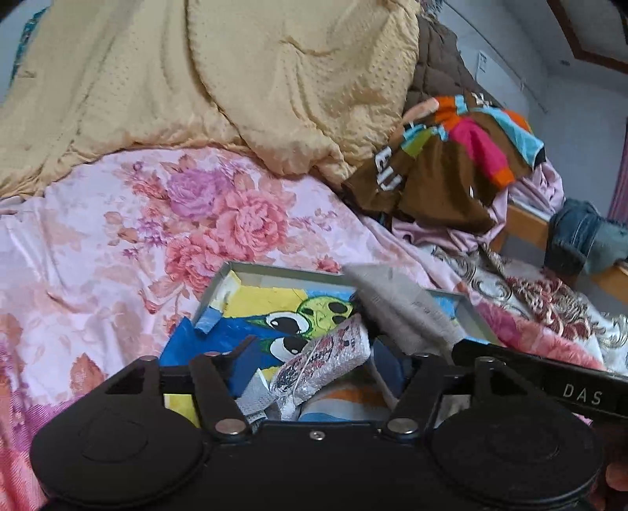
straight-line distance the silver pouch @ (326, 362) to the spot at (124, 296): 217 mm
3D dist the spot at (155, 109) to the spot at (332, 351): 605 mm
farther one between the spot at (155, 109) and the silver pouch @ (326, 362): The spot at (155, 109)
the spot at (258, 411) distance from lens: 167 mm
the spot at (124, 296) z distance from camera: 257 mm
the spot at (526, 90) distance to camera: 1654 mm
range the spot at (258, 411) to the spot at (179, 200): 414 mm
